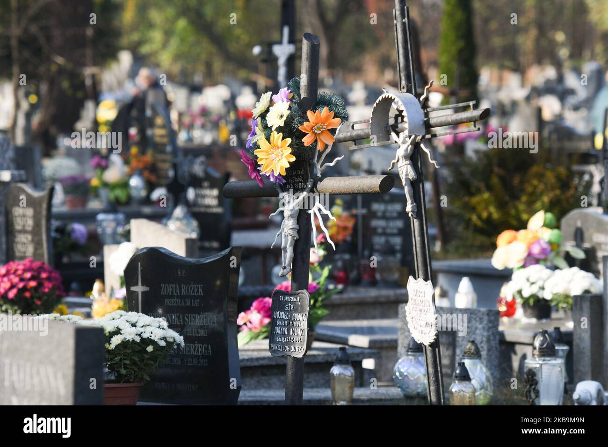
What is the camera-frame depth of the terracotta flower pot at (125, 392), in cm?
1169.8
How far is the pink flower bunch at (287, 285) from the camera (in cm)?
1652.9
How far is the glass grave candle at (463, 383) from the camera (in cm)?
1264.6
